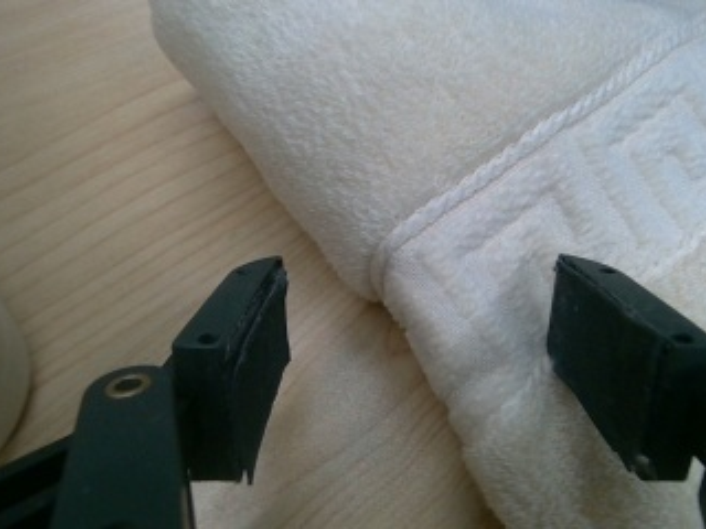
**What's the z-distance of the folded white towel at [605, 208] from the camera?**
4.5 inches

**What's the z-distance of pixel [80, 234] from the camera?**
5.8 inches

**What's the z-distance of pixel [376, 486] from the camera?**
4.5 inches

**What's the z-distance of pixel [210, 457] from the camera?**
2.8 inches

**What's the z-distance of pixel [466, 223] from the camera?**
4.0 inches

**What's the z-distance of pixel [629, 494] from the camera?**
3.4 inches

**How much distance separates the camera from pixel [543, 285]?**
4.0 inches

